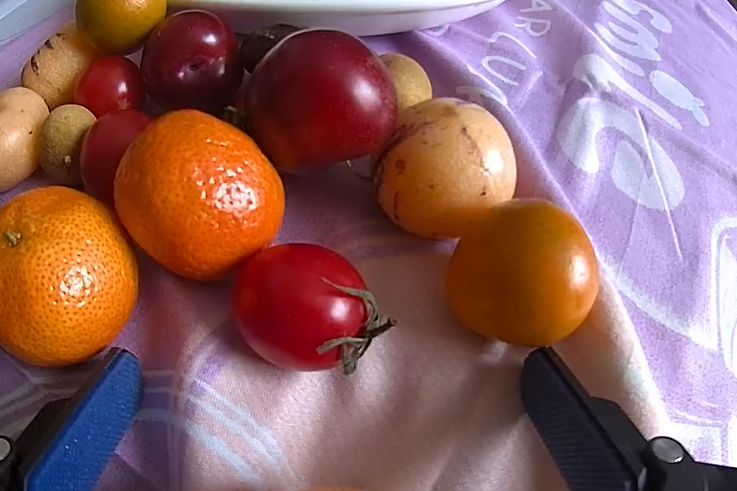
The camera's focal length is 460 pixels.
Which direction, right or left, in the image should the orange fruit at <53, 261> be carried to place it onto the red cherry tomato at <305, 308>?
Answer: right
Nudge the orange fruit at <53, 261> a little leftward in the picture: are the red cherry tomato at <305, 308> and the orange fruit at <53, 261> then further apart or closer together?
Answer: further apart
